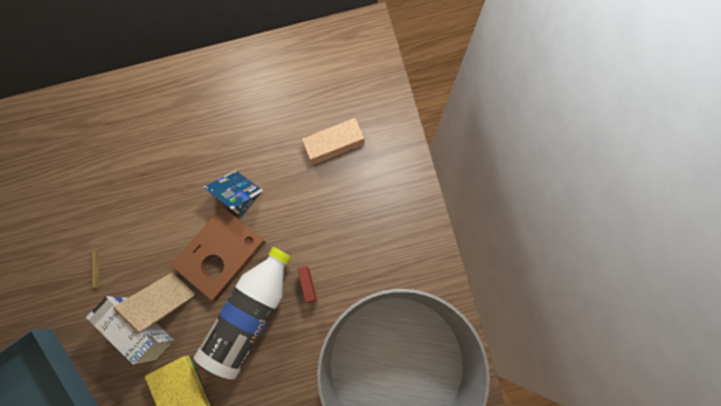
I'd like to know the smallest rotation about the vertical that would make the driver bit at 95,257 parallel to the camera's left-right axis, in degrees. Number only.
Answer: 85
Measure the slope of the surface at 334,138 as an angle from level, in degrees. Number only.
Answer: 0
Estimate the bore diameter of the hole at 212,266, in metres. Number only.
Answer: 0.035
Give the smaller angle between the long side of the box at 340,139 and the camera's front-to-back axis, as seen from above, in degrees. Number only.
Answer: 71
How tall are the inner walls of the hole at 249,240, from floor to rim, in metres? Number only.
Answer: 0.007
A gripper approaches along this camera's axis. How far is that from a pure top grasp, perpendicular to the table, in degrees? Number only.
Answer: 14
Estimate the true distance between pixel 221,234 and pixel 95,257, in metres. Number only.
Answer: 0.198
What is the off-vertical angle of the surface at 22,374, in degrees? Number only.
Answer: 90
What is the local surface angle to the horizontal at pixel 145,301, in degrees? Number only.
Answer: 44
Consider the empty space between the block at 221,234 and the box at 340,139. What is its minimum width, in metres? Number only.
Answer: 0.136
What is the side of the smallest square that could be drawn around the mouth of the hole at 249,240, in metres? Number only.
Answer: 0.014
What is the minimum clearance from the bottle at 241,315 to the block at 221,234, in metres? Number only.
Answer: 0.016
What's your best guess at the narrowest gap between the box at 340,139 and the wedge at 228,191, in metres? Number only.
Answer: 0.085
